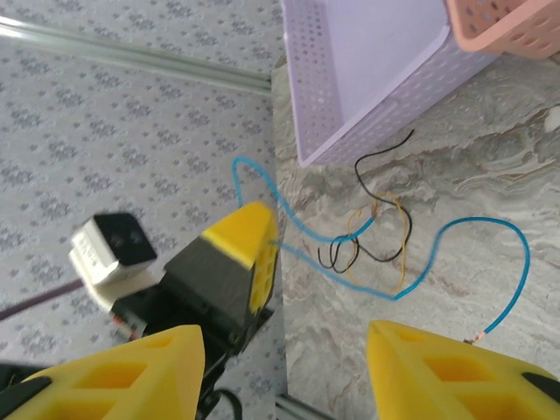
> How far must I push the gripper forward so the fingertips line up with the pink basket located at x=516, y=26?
Around 166 millimetres
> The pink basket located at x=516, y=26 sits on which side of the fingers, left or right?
Right
